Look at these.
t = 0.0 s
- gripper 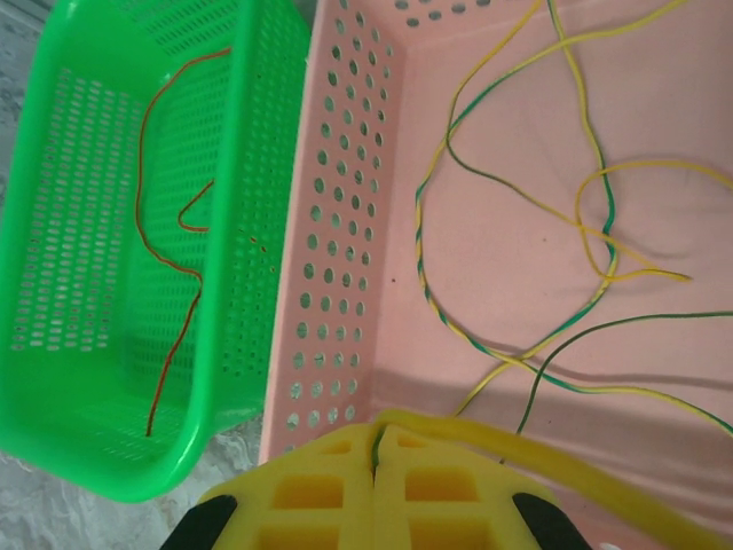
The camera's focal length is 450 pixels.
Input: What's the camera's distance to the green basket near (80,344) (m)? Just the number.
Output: 0.389
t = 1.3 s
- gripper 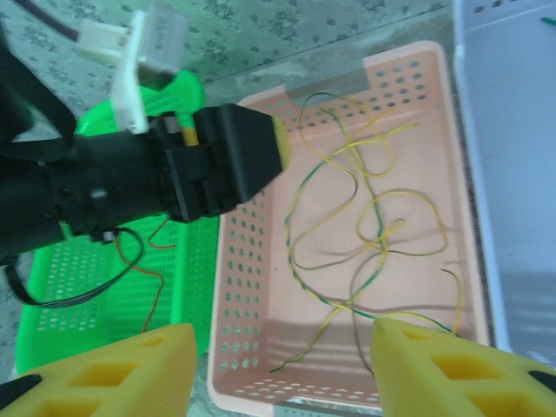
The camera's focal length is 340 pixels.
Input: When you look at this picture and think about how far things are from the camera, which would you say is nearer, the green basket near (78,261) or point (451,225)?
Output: point (451,225)
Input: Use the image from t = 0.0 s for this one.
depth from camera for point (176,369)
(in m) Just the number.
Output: 0.364
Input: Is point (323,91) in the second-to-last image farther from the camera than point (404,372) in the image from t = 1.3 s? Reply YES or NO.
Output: YES
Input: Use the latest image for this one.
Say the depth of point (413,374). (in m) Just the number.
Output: 0.066
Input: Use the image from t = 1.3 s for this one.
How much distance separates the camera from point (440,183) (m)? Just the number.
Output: 0.317
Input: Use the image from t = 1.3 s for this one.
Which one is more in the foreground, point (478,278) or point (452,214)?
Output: point (478,278)
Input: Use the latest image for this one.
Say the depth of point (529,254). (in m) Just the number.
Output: 0.268
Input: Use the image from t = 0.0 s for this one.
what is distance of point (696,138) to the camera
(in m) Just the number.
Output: 0.204
